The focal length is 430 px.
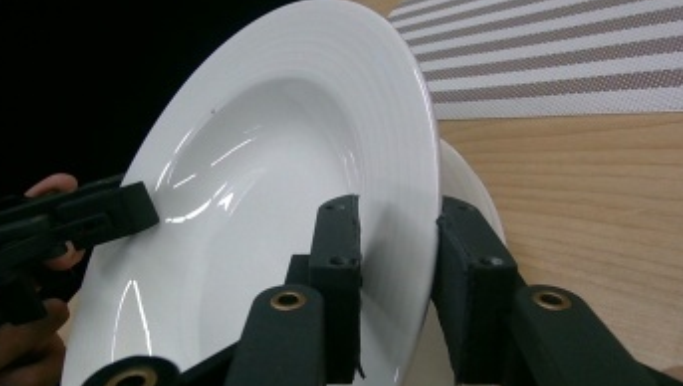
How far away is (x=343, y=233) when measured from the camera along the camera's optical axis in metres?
0.09

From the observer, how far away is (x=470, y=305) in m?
0.07

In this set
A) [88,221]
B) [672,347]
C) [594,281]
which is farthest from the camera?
[88,221]

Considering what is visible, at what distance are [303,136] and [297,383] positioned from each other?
0.470 feet

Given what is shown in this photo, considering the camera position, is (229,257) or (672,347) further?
(229,257)

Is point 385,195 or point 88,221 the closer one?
point 385,195

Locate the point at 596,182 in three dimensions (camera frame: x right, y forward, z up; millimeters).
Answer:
(102, 169, 4)

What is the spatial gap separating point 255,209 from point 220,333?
0.06m

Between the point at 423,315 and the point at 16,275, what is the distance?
196 millimetres

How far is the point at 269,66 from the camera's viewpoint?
0.19 meters

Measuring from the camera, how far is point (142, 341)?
0.21 metres

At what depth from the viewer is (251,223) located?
0.662ft

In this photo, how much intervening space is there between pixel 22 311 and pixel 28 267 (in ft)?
0.10

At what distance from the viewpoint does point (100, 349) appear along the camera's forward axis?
21.3 centimetres

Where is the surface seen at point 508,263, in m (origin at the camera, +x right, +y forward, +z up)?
(0.028, 0.070, -0.012)

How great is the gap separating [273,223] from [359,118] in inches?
3.27

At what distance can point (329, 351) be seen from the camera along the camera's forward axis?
7.6 cm

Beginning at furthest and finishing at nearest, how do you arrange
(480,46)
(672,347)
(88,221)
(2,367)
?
(480,46)
(2,367)
(88,221)
(672,347)

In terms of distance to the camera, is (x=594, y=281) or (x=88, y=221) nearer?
(x=594, y=281)

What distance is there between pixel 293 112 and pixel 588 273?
131 millimetres

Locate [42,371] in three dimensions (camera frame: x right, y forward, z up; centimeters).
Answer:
(-16.5, 24.2, -9.9)

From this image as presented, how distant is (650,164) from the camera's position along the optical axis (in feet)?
0.52

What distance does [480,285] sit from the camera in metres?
0.07
